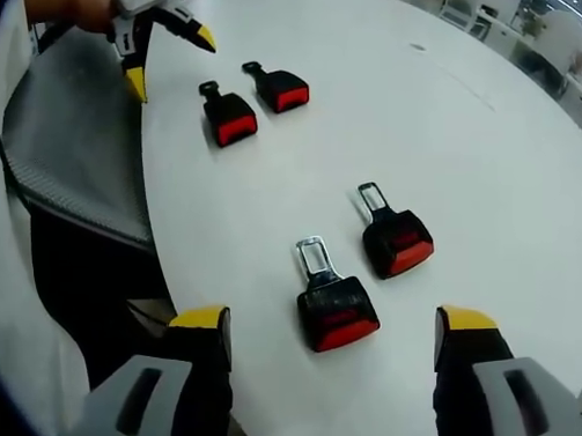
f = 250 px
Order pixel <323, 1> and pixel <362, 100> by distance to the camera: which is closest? Pixel <362, 100>
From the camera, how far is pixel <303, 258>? 20.5 cm
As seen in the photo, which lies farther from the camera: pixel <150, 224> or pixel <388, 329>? Pixel <150, 224>
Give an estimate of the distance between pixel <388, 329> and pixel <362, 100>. 31.5 cm
